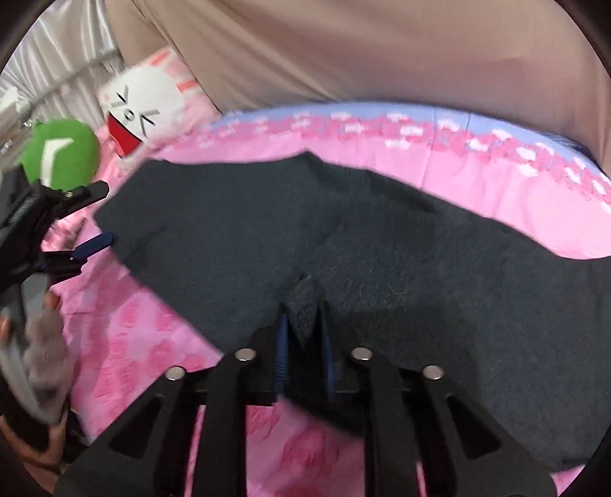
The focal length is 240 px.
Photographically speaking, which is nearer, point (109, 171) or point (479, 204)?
point (479, 204)

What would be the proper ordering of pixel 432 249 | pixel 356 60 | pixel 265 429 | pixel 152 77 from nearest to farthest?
pixel 265 429
pixel 432 249
pixel 356 60
pixel 152 77

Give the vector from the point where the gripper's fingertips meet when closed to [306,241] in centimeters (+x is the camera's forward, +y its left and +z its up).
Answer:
(7.1, -0.4, 4.4)

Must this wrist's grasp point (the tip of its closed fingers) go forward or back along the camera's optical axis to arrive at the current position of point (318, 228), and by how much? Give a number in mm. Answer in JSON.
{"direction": "forward", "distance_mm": 76}

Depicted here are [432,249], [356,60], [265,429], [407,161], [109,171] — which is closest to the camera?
[265,429]

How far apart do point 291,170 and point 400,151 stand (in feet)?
0.499

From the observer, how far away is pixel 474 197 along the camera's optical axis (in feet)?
0.640

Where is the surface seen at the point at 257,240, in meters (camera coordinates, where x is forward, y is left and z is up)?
(0.213, 0.040, 0.008)

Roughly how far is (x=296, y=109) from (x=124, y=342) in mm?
566

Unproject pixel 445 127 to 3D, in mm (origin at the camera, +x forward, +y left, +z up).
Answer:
(300, -245, 205)

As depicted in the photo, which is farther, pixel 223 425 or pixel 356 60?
pixel 356 60

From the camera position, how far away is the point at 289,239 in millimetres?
206

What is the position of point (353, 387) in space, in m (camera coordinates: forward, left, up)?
(0.064, -0.017, -0.044)

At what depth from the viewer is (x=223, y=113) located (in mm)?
662

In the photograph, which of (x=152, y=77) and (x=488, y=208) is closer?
(x=488, y=208)

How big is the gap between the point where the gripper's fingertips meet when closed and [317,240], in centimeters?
8.3

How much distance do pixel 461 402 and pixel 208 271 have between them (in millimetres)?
207

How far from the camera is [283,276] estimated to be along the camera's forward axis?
0.599 ft

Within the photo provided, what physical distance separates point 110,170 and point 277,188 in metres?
0.710

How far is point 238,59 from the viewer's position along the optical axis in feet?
1.407

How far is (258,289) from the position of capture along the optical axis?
18.0 centimetres

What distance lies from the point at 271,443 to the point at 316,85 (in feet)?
1.929

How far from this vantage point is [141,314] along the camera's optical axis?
19.2cm

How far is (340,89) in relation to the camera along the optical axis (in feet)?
1.362

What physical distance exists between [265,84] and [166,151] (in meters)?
0.348

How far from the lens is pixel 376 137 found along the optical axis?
0.316 metres

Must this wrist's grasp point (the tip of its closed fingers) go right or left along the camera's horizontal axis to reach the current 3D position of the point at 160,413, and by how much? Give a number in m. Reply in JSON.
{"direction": "left", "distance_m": 0.041}
